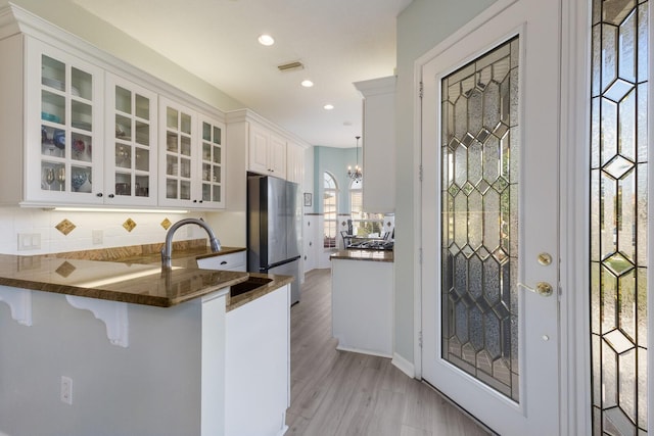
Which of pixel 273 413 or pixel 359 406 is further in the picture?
pixel 359 406

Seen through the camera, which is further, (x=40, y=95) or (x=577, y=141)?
(x=40, y=95)

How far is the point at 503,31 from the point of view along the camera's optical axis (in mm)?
1535

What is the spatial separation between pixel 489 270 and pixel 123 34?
11.3 feet

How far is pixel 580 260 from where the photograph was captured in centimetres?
124

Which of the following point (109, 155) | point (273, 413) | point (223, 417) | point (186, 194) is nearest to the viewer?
point (223, 417)

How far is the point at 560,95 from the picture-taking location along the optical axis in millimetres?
1292

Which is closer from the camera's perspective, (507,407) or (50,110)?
(507,407)

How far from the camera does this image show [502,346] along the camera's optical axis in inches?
63.1

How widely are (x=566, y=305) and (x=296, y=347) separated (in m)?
2.13

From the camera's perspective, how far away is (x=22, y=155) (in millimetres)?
1769

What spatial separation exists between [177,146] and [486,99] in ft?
8.67

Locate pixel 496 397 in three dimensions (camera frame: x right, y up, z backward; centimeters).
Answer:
(90, -96, -160)

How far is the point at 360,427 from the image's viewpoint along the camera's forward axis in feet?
5.57

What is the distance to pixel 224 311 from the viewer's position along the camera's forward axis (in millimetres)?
1097

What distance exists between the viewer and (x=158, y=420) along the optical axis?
3.53ft

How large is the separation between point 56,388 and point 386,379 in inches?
75.1

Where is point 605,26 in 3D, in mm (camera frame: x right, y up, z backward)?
(1096, 756, -1175)

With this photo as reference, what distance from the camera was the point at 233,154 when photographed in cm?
354

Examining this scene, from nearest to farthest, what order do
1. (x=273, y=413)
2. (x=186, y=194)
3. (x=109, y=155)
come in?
1. (x=273, y=413)
2. (x=109, y=155)
3. (x=186, y=194)

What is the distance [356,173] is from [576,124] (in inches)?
213

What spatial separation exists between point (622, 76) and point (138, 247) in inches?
137

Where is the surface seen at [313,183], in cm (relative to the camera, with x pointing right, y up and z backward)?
(-33, 82, -704)
